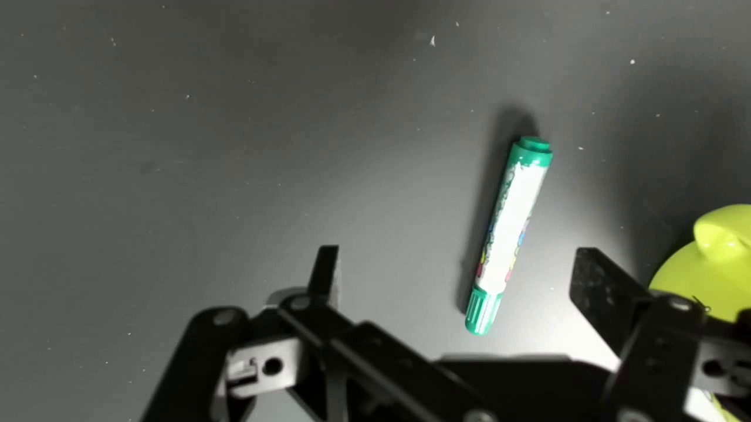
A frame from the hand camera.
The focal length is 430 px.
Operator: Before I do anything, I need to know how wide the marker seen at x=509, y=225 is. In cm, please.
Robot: 1.9 centimetres
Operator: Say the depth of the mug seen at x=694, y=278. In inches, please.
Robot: 8.6 inches
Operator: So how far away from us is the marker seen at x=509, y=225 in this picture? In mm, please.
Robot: 223 millimetres
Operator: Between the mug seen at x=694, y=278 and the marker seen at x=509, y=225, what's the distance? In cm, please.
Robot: 9.6 centimetres
